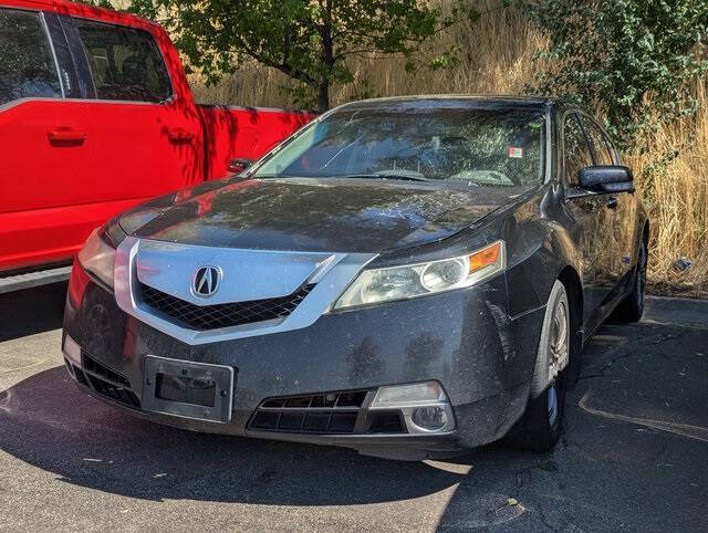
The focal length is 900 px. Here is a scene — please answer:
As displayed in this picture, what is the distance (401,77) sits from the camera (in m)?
12.0

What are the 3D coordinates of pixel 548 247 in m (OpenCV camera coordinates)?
(0.82, -0.08, 3.81)

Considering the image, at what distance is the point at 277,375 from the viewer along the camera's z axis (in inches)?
123

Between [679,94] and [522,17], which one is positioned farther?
[522,17]

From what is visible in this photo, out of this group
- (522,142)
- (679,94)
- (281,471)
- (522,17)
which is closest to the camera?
(281,471)

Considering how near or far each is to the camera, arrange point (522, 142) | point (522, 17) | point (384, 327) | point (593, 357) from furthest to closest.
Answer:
point (522, 17), point (593, 357), point (522, 142), point (384, 327)

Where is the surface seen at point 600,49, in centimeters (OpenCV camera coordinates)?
(235, -207, 860)

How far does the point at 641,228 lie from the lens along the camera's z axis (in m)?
6.23

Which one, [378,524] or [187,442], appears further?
[187,442]

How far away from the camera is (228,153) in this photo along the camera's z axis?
664cm

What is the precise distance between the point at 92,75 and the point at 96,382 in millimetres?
2625

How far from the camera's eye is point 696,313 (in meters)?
6.90

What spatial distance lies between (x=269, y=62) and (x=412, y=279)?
7824mm

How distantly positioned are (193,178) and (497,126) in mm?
2469

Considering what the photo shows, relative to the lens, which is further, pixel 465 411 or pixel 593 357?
pixel 593 357

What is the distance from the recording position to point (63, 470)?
3611 millimetres

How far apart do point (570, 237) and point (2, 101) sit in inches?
124

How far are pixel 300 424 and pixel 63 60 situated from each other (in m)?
3.25

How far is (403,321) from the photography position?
10.3 feet

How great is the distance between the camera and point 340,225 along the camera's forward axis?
3523 millimetres

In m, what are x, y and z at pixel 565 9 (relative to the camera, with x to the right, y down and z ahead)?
(2.06, -2.51, 8.79)

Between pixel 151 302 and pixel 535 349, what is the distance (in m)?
1.49

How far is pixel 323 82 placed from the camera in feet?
34.4
